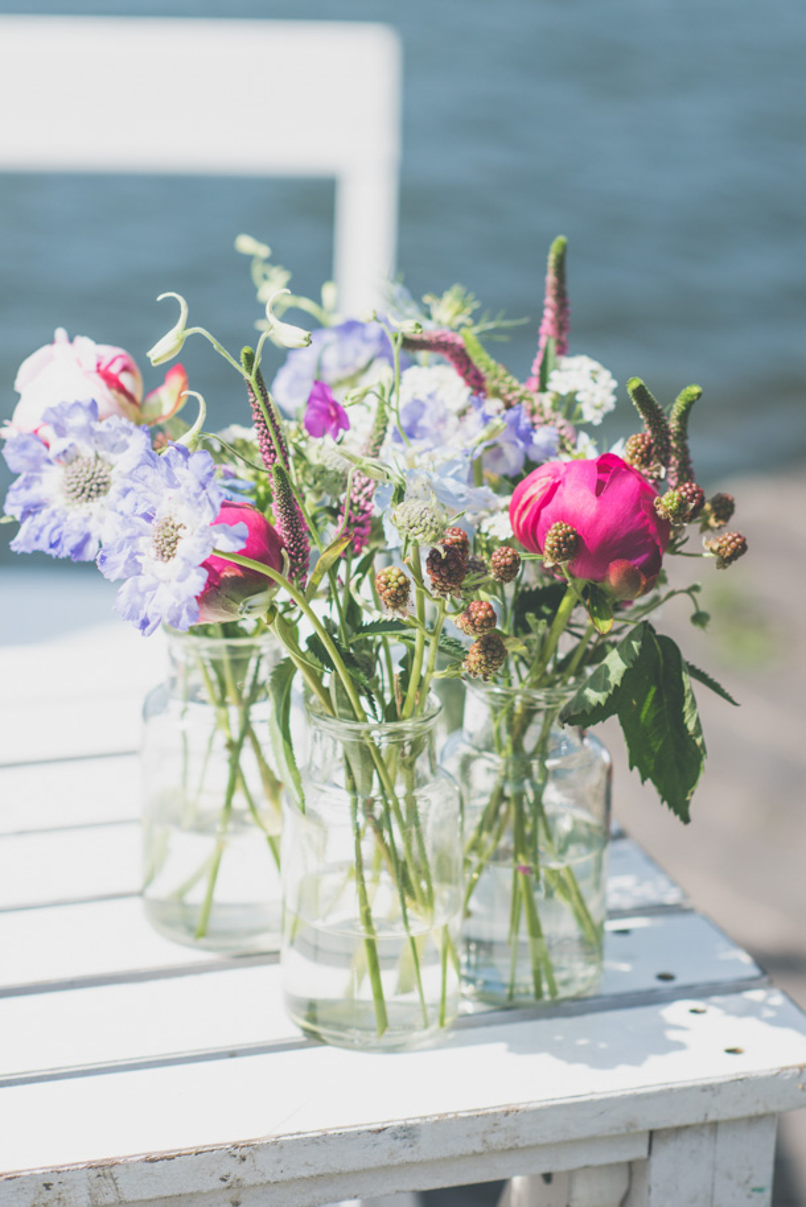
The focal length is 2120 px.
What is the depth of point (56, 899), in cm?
106.6
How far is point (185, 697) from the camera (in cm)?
100.3
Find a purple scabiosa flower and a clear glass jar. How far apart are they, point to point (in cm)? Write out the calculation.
Purple scabiosa flower: at (167, 539), depth ≈ 80.0 cm
Clear glass jar: at (373, 885), depth ≈ 91.5 cm
Gap across the image ≈ 16.5 cm
Depth gap = 91.5 - 80.0 = 11.5 cm
Total distance = √(gap across the image² + depth gap²) = √(16.5² + 11.5²) = 20.1 cm
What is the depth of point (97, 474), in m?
0.85
